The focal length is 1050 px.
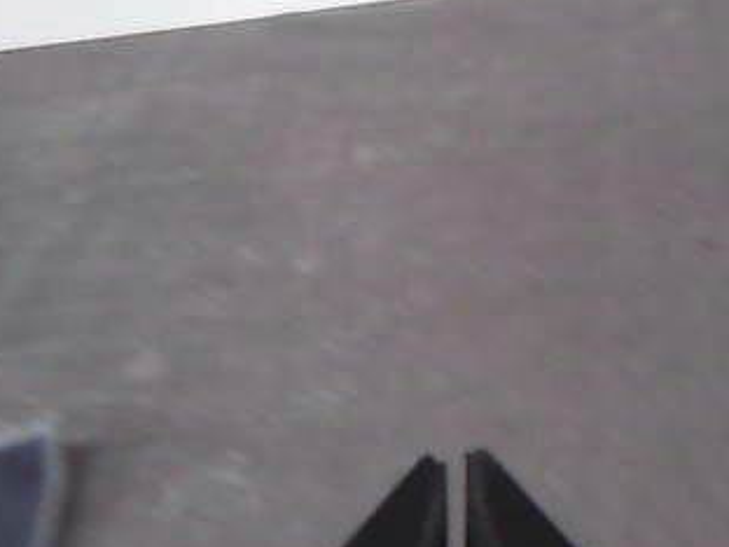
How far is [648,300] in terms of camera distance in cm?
43.7

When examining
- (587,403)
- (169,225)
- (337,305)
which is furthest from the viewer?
(169,225)

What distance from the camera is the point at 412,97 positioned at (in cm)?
60.9

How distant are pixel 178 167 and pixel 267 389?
0.201 metres

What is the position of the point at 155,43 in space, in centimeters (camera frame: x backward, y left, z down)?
(-74.6, 14.5, -16.0)

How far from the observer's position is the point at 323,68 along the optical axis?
2.166 feet

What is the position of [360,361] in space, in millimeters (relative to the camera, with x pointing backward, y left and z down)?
(-449, 1, 37)

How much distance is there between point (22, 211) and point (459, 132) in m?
0.247

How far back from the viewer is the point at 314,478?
0.407m

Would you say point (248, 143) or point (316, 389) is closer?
point (316, 389)

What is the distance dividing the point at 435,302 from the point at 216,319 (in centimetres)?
10.3

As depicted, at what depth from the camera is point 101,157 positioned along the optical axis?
635mm

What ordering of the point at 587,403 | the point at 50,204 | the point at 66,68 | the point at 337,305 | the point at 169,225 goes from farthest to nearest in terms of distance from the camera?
the point at 66,68 > the point at 50,204 > the point at 169,225 > the point at 337,305 > the point at 587,403

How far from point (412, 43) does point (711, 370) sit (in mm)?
337

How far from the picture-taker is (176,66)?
0.708 metres

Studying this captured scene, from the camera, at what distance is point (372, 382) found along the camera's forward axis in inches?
17.22

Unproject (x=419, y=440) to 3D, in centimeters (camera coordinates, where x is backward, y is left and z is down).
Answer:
(-40.8, -2.1, 6.4)

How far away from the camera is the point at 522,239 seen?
487 millimetres

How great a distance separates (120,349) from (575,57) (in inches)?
11.98

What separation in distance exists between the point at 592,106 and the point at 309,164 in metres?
0.157

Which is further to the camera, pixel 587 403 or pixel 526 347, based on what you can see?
pixel 526 347

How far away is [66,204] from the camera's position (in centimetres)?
60.3

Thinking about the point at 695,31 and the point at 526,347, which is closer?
the point at 526,347
